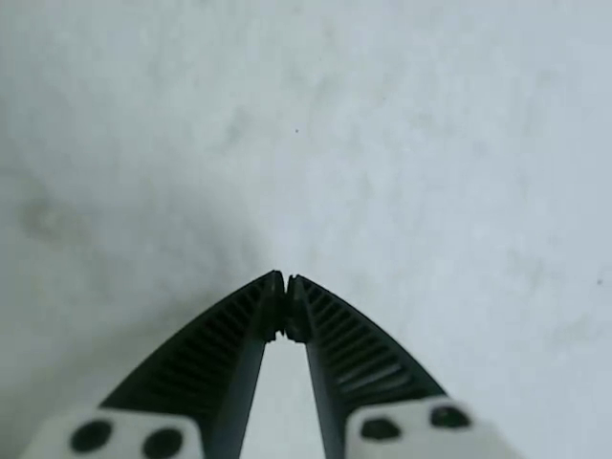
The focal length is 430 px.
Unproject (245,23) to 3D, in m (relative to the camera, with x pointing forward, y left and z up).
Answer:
(0.143, 0.023, 0.068)

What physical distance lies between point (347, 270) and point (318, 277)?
0.01 m

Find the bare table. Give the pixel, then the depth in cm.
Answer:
[430, 143], 16.9 cm

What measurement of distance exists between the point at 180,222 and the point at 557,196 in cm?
16.1

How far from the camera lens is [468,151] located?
175 mm

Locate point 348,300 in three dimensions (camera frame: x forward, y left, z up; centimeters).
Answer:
(15.5, -1.2, -2.5)

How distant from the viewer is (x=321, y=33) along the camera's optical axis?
153mm

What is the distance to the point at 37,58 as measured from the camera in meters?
0.12

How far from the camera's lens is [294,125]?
0.487 ft

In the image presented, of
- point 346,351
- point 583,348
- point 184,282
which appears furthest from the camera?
point 583,348

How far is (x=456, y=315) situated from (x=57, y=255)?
14.0cm

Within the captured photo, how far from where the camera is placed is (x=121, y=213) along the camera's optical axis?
0.13 meters

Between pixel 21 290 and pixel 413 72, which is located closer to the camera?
pixel 21 290

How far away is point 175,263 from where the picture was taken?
0.14 meters

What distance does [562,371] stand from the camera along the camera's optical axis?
189mm

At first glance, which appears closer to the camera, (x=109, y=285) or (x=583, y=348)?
(x=109, y=285)

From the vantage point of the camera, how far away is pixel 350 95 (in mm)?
156

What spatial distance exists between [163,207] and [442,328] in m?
0.11
